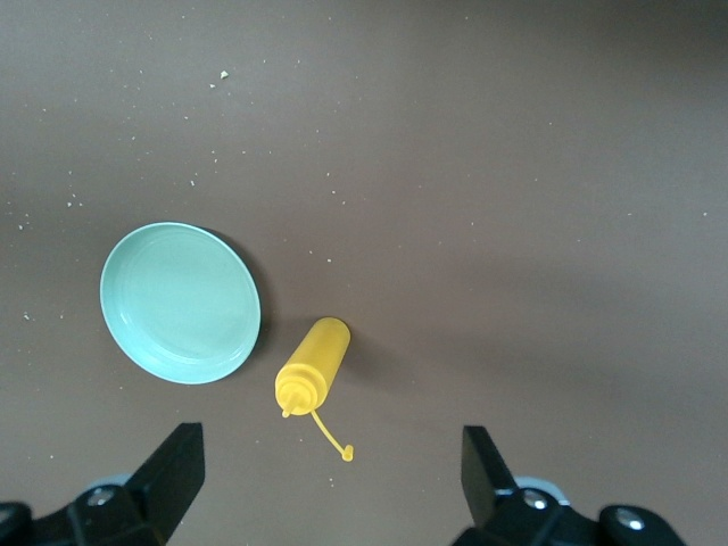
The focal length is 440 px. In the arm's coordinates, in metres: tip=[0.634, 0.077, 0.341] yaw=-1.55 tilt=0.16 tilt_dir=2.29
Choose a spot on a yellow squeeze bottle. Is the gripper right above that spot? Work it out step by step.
Yellow squeeze bottle: pixel (304, 380)
Where the gripper would land: (391, 261)
Error right in the picture: about -0.069 m
Error up in the picture: about -0.079 m
Picture right, in the arm's axes = (cos(yaw), sin(yaw)) = (cos(-1.55), sin(-1.55)) = (0.021, -1.000)
Picture up, in the arm's axes = (-sin(yaw), cos(yaw)) = (1.000, 0.021)
Move = error right * picture right + error up * picture up = -0.069 * (0.021, -1.000) + (-0.079) * (1.000, 0.021) = (-0.080, 0.067) m
Goal = tip + move = (0.634, 0.077) + (-0.080, 0.067) = (0.554, 0.144) m
Distance to move = sqrt((-0.080)^2 + 0.067^2) = 0.104 m
Lined up (within 0.02 m)? 0.104 >= 0.02, so no
